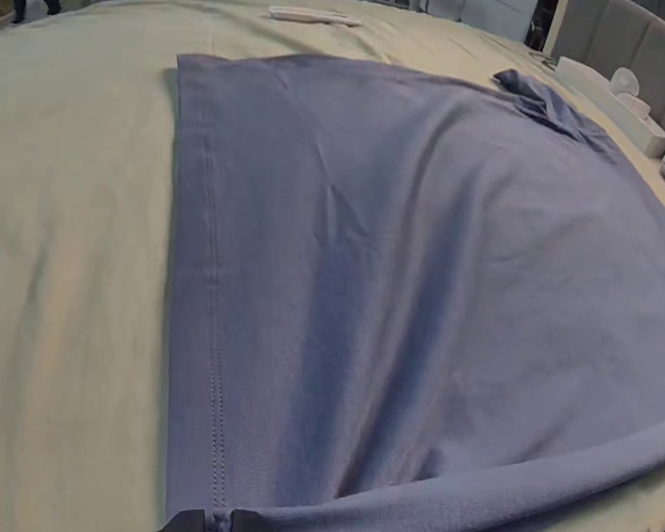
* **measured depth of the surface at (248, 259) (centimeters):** 17.4
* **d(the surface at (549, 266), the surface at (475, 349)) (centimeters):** 10.8
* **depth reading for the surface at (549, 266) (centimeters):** 23.7
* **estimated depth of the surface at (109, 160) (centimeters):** 21.5
